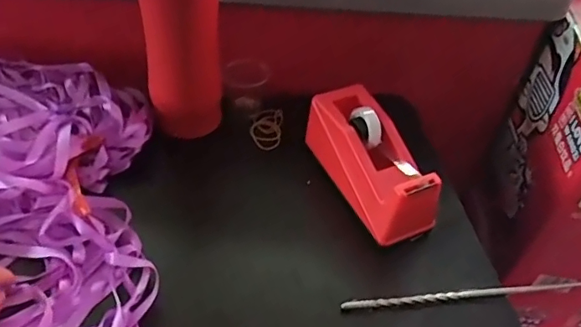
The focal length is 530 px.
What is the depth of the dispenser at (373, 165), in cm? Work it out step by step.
Endpoints: (323, 93), (426, 232)
Actual span ≈ 16.0 cm
Apparent span = √((426 − 323)² + (232 − 93)²) = 173 px
Distance = focal length × actual span / apparent span = 530 × 16.0 / 173 = 49.0 cm
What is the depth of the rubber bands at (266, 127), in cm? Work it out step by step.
Endpoints: (266, 109), (266, 150)
Actual span ≈ 4.4 cm
Apparent span = 150 − 109 = 41 px
Distance = focal length × actual span / apparent span = 530 × 4.4 / 41 = 56.9 cm
